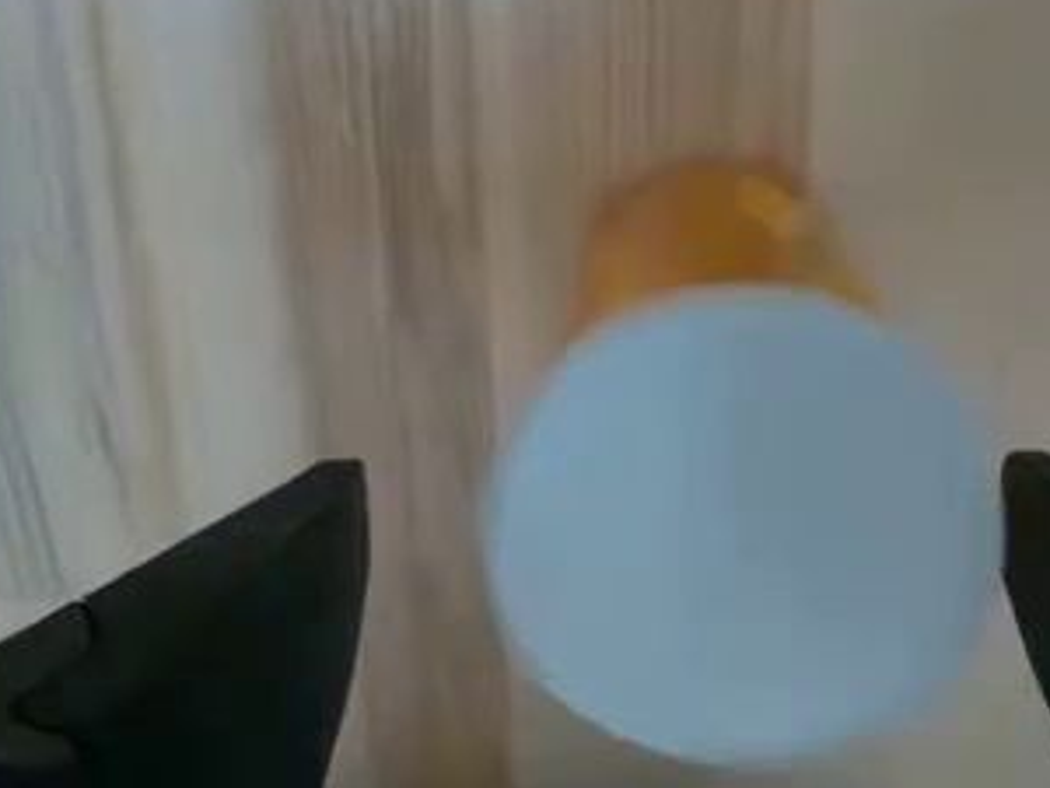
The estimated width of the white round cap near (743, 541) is 4.3 centimetres.
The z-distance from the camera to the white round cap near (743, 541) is 9.4 centimetres.
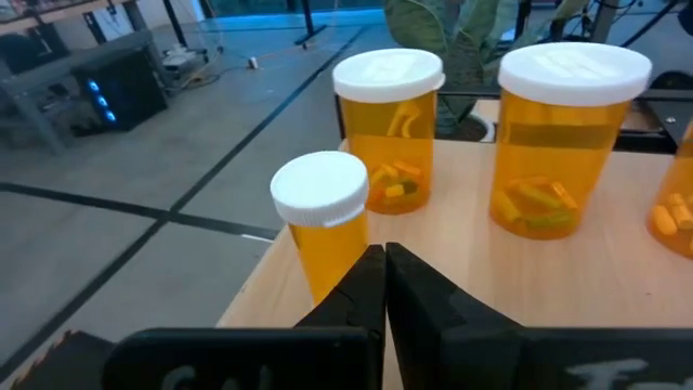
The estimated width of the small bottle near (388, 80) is 3.8 centimetres.
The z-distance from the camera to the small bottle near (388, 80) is 13.4 centimetres.
